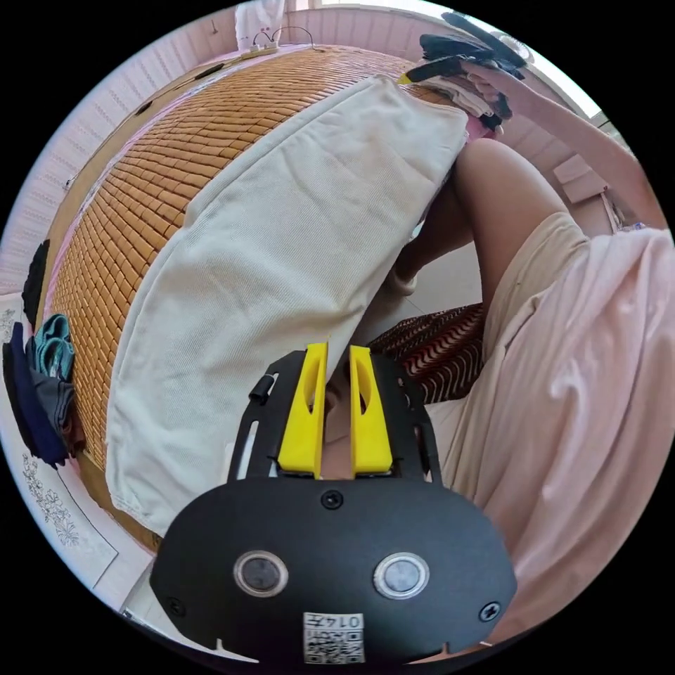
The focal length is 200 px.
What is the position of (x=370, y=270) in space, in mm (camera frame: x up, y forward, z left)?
(96, 242, -39)

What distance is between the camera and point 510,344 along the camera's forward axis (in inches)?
6.78

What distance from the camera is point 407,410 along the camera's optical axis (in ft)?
0.260

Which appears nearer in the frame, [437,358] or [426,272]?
[437,358]

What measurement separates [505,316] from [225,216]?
401 millimetres

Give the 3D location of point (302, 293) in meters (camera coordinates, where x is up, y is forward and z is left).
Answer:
(0.060, 0.223, 0.044)

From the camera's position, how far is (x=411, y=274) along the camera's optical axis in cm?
69.4

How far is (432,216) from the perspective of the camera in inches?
15.66

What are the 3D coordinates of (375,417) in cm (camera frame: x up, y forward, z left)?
(-3.0, 7.7, -1.4)

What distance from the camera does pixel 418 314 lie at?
0.872 m

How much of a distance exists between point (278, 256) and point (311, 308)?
79mm

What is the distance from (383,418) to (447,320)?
458mm

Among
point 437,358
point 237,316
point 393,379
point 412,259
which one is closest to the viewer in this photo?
point 393,379

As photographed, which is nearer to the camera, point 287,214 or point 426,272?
point 287,214

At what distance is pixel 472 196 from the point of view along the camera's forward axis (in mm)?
241

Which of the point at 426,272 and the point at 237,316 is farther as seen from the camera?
the point at 426,272

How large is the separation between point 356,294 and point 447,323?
30.1cm

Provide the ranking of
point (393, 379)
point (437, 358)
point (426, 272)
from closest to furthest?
point (393, 379)
point (437, 358)
point (426, 272)

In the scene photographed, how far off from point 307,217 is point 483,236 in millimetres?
279

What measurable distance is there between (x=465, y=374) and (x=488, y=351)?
55 millimetres

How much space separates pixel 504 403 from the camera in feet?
0.482

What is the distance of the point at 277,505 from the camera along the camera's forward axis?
0.140 ft

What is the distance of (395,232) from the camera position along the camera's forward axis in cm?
24.4
